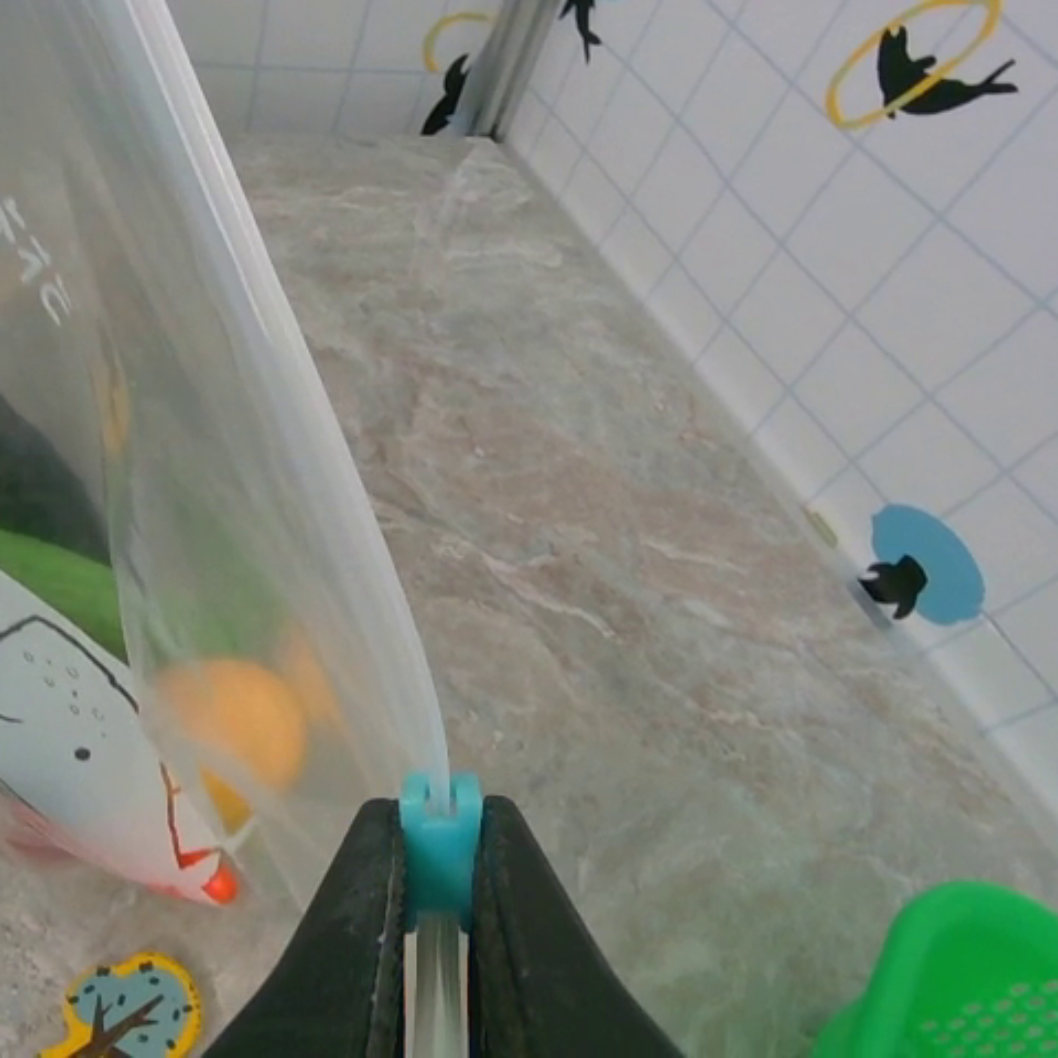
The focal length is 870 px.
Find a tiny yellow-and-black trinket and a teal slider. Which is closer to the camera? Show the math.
Tiny yellow-and-black trinket: pixel (131, 1015), depth ~ 30.6 cm
Teal slider: pixel (439, 821), depth ~ 8.4 cm
Depths: 8.4 < 30.6
Closer to the camera: teal slider
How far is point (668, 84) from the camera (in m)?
0.676
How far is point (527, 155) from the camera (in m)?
0.833
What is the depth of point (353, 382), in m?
0.557
